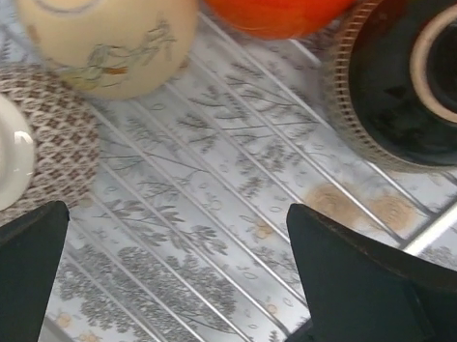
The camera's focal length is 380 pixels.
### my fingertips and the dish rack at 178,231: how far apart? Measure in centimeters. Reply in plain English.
The straight-line distance between the gripper tips and the dish rack at 178,231 is 15.8cm.

